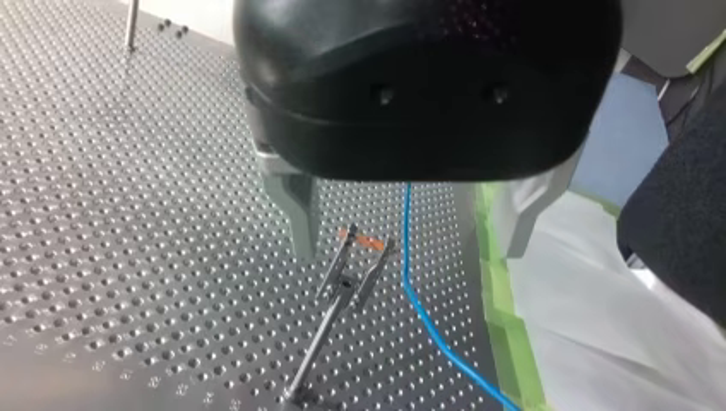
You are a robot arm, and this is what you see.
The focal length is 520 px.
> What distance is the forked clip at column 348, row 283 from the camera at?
Maybe 34.6 cm.
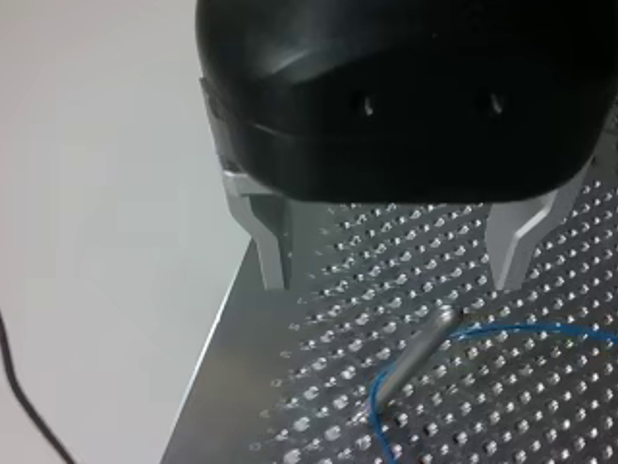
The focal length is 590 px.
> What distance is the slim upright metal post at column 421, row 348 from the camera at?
Maybe 26.2 cm.
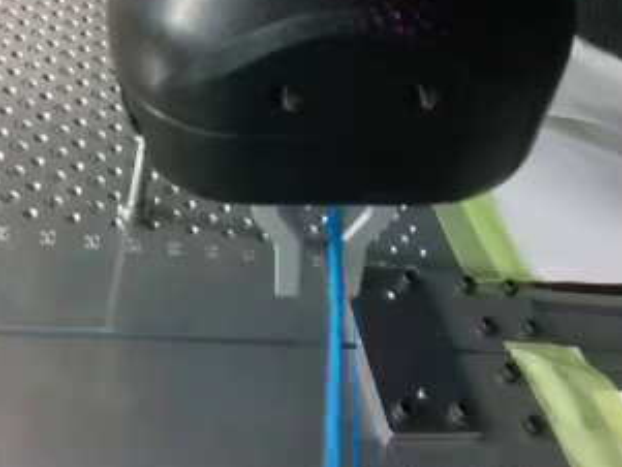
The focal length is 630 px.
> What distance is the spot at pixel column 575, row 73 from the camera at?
Maybe 72.2 cm.
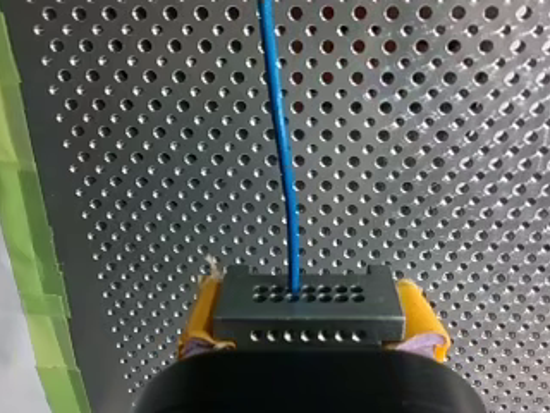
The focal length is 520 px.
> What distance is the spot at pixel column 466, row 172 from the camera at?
Maybe 36.9 cm.
